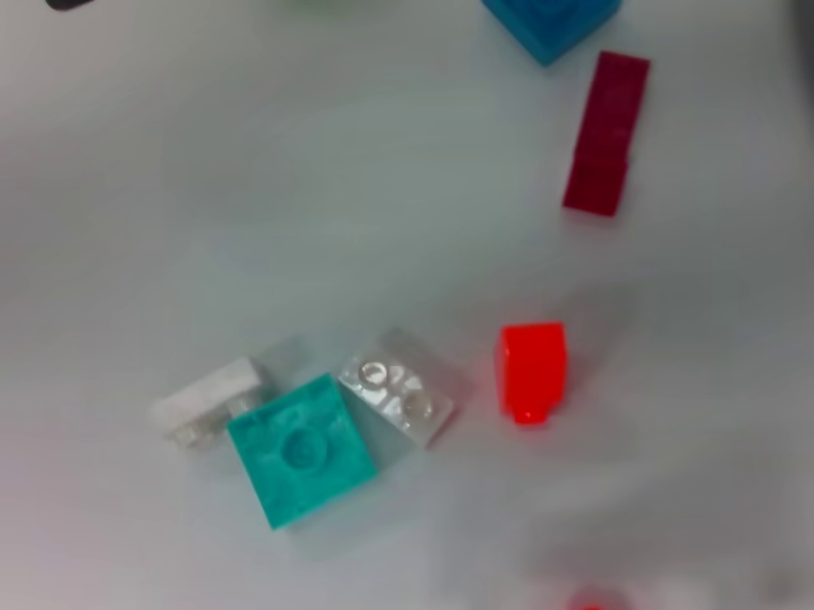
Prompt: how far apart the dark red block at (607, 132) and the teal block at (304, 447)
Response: approximately 0.129 meters

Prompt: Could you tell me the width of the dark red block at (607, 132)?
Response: approximately 0.016 meters

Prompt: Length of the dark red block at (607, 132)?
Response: approximately 0.051 meters

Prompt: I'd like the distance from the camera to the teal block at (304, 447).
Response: approximately 0.213 meters

